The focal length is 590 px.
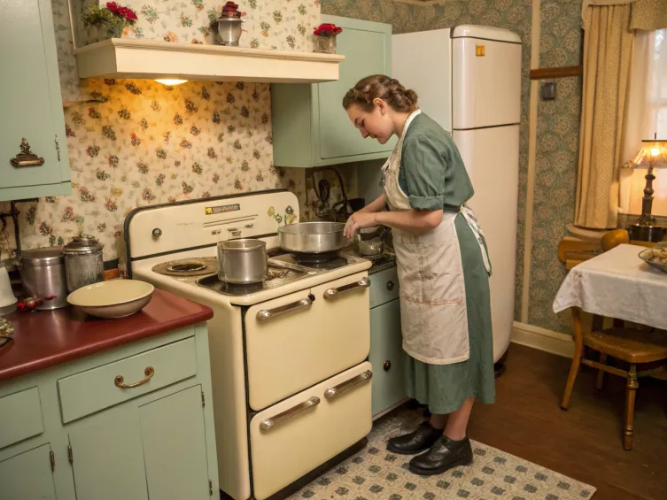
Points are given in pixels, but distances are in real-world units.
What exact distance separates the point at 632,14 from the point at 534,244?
135 cm

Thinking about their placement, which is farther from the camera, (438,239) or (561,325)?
(561,325)

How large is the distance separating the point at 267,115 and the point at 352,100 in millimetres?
707

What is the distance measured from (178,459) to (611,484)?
1.69 metres

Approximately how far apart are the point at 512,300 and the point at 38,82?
8.70 feet

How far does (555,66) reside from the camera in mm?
3330

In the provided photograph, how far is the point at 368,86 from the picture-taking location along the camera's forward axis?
2.21 meters

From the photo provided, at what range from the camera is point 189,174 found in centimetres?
258

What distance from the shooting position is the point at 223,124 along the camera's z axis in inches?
105

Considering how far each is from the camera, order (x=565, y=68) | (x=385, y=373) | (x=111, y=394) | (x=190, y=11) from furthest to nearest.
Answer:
(x=565, y=68) → (x=385, y=373) → (x=190, y=11) → (x=111, y=394)

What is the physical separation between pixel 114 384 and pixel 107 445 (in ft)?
0.60

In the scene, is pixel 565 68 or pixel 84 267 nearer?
pixel 84 267

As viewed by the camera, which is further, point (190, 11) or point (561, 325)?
point (561, 325)

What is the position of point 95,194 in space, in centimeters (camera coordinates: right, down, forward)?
(-93, -22, 230)

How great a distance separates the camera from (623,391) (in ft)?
10.1

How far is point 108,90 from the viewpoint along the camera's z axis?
2272 millimetres

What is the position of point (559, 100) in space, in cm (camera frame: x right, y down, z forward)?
(129, -85, 336)

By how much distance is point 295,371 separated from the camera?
2.18m

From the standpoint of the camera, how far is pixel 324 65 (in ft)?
8.06

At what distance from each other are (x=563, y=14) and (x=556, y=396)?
2.07 meters

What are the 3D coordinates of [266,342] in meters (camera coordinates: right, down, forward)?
(-0.23, 0.32, 2.06)

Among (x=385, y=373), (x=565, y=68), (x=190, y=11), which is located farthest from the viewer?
(x=565, y=68)

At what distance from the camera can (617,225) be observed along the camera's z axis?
10.7ft
